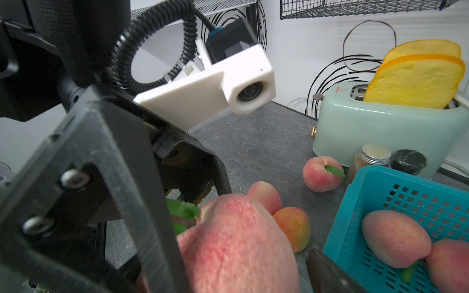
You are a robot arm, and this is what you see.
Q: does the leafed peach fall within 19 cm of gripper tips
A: No.
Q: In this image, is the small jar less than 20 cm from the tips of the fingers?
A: No.
